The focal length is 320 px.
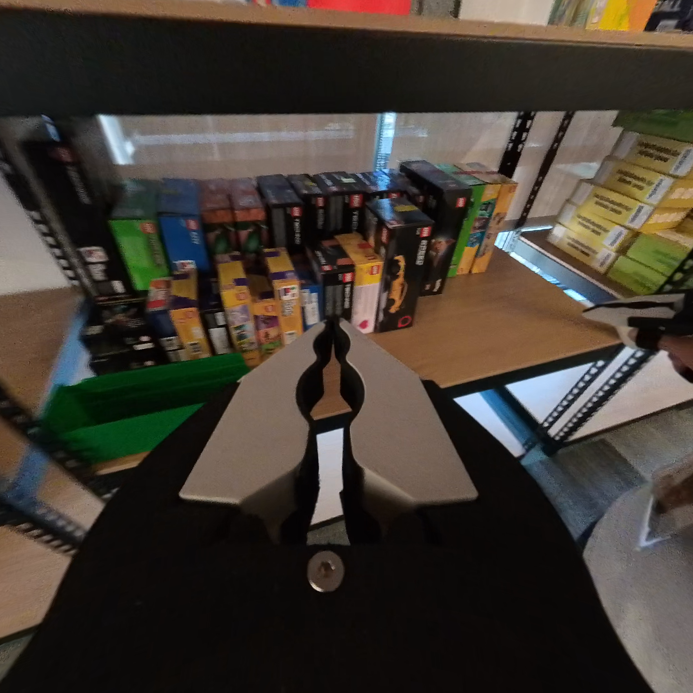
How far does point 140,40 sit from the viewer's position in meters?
0.213

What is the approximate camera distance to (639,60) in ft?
1.137

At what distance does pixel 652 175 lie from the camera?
0.901 metres

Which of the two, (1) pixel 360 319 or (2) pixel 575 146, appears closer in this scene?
(1) pixel 360 319

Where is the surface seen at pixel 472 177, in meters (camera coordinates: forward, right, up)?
(0.850, 0.327, 0.443)

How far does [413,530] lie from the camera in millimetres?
58

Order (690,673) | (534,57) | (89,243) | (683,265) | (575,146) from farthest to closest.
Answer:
(575,146), (683,265), (89,243), (534,57), (690,673)

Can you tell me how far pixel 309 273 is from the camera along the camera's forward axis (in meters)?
0.649

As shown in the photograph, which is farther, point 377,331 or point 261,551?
point 377,331

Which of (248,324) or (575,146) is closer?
(248,324)

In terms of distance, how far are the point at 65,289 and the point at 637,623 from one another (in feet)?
3.955

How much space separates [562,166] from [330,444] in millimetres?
1282

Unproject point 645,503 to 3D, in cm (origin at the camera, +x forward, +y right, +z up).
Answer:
(33.2, 30.4, -16.1)

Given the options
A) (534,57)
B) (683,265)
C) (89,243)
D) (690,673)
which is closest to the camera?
(690,673)

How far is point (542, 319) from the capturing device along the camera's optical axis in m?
0.851

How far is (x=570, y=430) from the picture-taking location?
1.185 m

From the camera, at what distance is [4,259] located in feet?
2.452

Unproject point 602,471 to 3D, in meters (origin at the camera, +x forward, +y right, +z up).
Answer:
(1.270, 1.000, -0.492)

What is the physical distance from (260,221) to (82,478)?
0.550 meters

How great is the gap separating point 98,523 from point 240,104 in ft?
0.995

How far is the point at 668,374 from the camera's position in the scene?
1.559 metres

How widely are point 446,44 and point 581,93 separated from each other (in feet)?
0.584

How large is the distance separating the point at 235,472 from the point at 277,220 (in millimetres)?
684
